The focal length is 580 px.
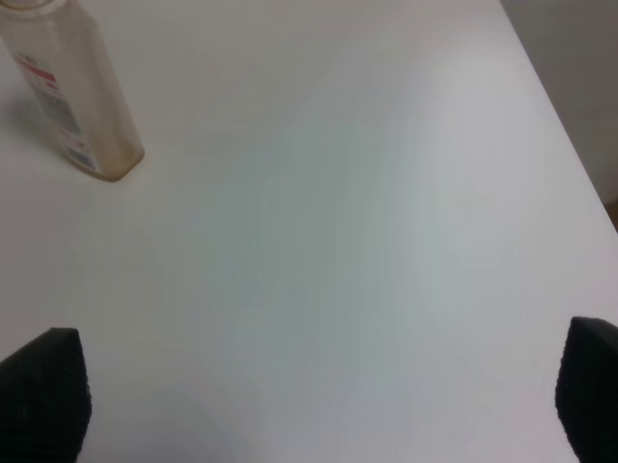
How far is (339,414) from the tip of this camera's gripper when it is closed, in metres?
0.22

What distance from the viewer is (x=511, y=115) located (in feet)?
1.50

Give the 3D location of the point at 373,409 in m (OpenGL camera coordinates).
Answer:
(0.037, -0.097, -0.325)

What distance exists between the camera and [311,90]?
0.48m

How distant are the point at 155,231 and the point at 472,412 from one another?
0.23m

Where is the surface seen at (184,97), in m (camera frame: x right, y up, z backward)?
(-0.099, 0.112, -0.475)

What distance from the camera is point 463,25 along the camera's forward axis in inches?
20.60

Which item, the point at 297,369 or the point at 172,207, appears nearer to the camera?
the point at 297,369

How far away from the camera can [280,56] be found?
1.651 feet

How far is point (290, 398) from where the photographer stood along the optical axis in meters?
0.33

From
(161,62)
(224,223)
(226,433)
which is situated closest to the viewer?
(226,433)

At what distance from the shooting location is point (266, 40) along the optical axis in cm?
51.6

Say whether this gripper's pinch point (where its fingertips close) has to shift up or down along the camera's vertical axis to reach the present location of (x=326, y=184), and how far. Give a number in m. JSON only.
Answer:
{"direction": "up", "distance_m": 0.067}

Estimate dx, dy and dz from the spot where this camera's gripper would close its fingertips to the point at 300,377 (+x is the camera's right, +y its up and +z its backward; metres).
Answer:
(-0.008, -0.052, -0.216)

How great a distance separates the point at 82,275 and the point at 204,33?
257 millimetres

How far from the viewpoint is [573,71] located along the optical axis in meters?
0.88

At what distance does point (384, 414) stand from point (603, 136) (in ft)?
2.81

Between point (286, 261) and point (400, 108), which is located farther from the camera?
point (400, 108)

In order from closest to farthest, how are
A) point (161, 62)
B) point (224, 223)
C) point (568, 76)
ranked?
point (224, 223) → point (161, 62) → point (568, 76)

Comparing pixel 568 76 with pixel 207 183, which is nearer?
pixel 207 183

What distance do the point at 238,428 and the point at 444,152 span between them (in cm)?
24.7

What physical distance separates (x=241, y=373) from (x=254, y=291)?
55mm

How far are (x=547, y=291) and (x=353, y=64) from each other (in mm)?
248

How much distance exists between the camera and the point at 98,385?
0.34 meters

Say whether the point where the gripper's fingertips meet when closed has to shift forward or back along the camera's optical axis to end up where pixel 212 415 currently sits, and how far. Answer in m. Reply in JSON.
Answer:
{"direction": "forward", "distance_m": 0.204}

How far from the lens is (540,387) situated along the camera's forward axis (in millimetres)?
331

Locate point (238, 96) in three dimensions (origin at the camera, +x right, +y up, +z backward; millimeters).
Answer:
(-56, 113, -474)
